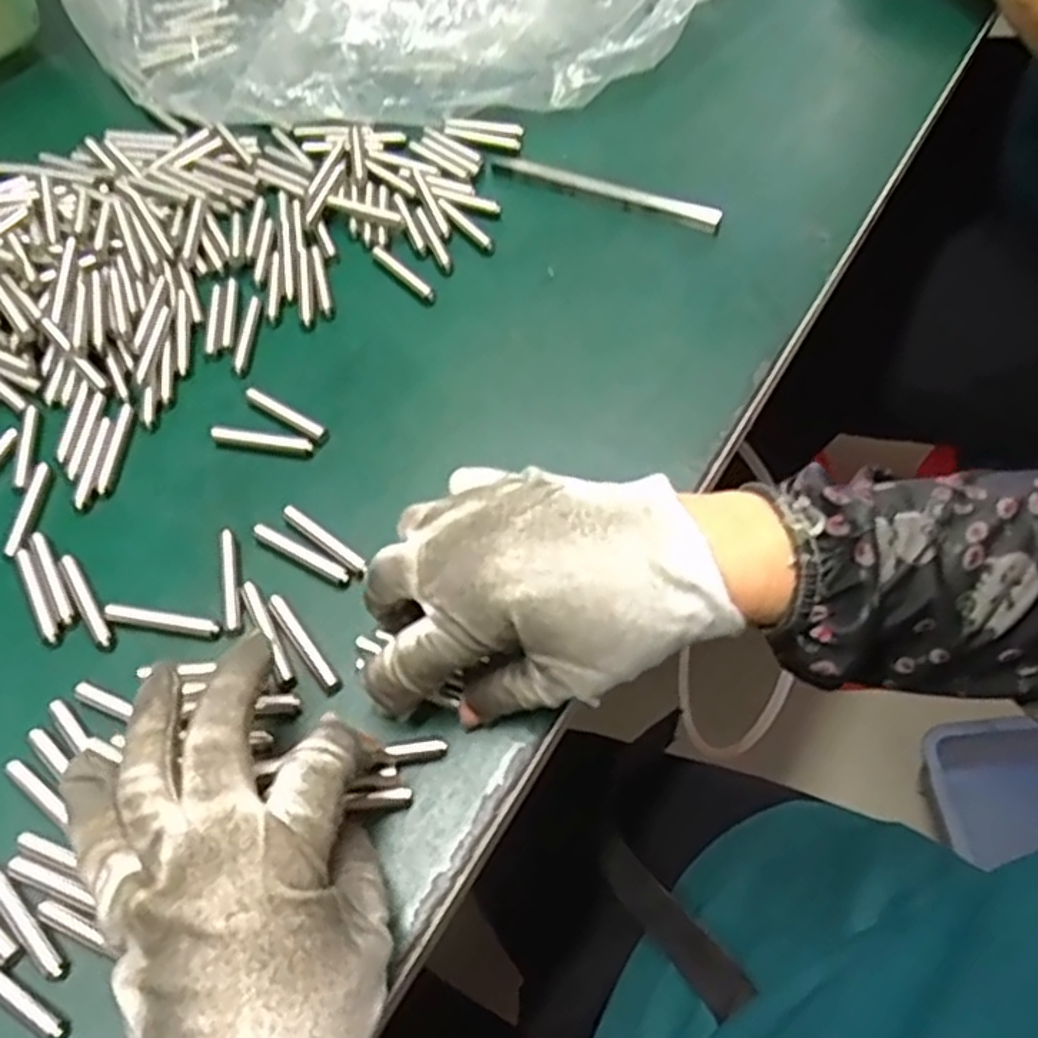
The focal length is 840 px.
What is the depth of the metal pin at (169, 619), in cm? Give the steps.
Edge pixels: (103, 612), (221, 631)
True size: about 4.9 cm
Apparent size = sqrt((221 - 103)^2 + (631 - 612)^2) = 120 px
Depth = focal length * true size / apparent size = 840 * 4.9 / 120 = 34.3 cm
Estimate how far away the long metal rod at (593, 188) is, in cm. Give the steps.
Edge pixels: (491, 163), (720, 223)
True size: about 13.4 cm
Apparent size = sqrt((720 - 491)^2 + (223 - 163)^2) = 237 px
Depth = focal length * true size / apparent size = 840 * 13.4 / 237 = 47.5 cm
